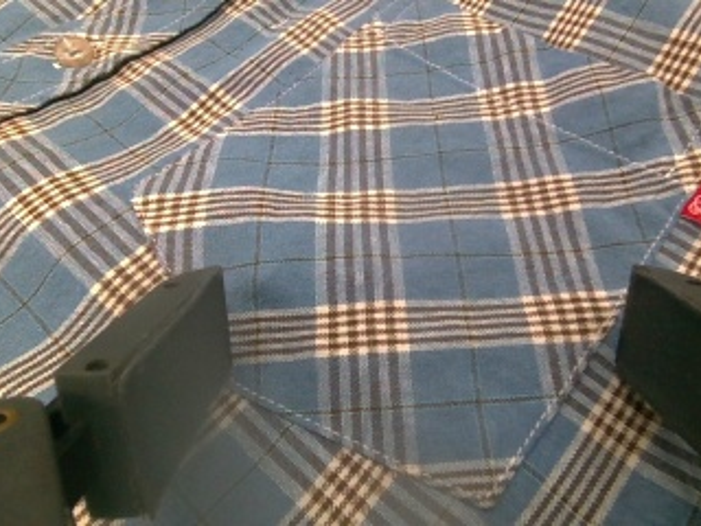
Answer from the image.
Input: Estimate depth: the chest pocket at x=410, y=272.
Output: Close to 12.6 cm.
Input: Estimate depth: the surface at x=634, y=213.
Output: Close to 13.0 cm.
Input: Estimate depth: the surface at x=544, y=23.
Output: Close to 16.8 cm.
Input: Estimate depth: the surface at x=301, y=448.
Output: Close to 11.1 cm.
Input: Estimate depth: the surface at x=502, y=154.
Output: Close to 14.5 cm.
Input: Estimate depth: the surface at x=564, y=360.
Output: Close to 10.9 cm.
